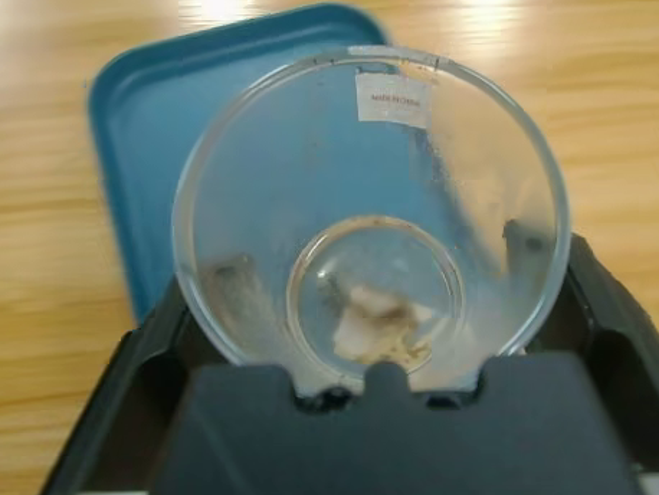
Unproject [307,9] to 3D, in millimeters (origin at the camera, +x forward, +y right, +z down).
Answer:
(260, -12, -138)

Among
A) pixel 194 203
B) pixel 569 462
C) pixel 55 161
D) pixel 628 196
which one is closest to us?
pixel 569 462

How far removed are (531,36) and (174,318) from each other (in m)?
0.278

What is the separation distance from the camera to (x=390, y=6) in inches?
10.84

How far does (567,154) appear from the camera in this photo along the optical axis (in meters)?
0.240

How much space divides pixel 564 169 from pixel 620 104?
59mm

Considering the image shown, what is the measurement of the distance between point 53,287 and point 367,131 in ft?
0.651

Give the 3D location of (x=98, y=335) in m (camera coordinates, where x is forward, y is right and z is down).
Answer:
(0.221, -0.114, 0.044)

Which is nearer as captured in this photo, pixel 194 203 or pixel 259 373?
pixel 259 373

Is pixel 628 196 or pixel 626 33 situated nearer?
pixel 628 196

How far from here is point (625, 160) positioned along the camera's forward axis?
23.7cm

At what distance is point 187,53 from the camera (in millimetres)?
262

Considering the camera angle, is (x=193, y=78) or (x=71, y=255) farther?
(x=193, y=78)

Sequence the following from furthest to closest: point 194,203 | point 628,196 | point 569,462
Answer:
point 628,196, point 194,203, point 569,462

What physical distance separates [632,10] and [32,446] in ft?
1.385

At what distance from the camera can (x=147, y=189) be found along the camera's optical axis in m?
0.243

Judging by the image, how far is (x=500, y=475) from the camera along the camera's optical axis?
0.042 meters

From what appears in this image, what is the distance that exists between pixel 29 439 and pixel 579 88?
0.350m

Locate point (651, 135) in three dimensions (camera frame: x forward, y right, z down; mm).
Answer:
(241, 191, -67)

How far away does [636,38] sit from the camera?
0.861ft

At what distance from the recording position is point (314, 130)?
0.350ft

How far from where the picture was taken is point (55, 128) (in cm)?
25.7
